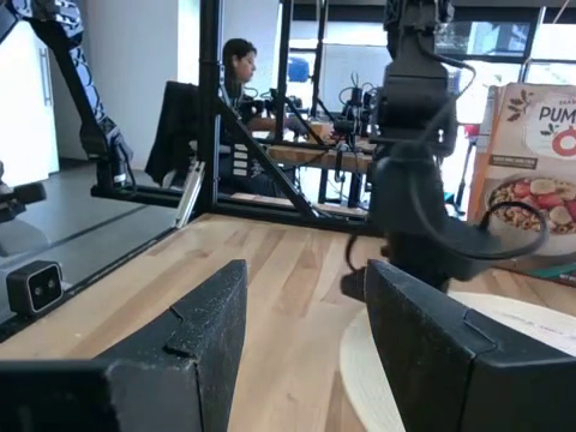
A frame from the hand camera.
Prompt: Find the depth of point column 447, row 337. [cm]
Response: ~6.7 centimeters

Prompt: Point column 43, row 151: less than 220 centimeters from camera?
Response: no

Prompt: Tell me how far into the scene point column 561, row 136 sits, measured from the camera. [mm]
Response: ~587 millimeters

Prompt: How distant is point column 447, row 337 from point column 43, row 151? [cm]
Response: ~436.5 centimeters

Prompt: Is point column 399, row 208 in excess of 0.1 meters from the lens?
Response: yes

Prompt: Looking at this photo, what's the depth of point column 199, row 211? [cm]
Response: ~81.0 centimeters

